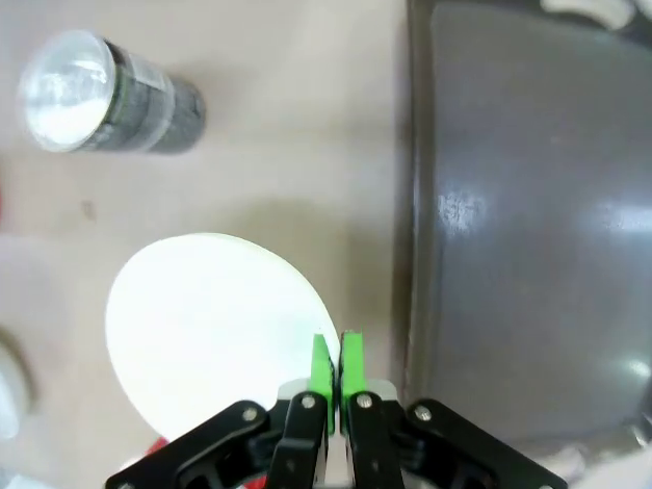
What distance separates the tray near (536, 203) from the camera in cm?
22.4 centimetres
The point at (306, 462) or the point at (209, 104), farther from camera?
The point at (209, 104)
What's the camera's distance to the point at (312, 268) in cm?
24.7 centimetres
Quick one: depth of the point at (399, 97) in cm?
22.2 centimetres
